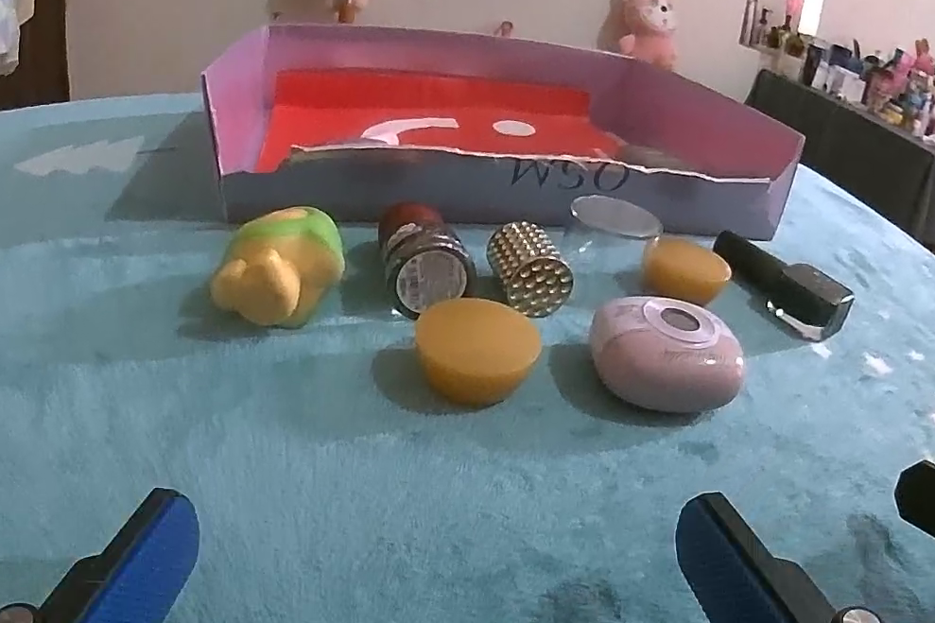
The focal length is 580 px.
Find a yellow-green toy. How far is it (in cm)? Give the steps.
Position in the image: (284, 257)
Endpoints: (231, 240), (327, 287)
Size in pixels = sqrt((327 - 231)^2 + (287 - 240)^2) = 107 px
Physical size: about 3.4 cm
Depth = focal length * physical size / size in pixels = 580 * 3.4 / 107 = 18.4 cm
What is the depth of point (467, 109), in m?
0.44
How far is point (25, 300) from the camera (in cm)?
18.5
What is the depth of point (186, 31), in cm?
114.5
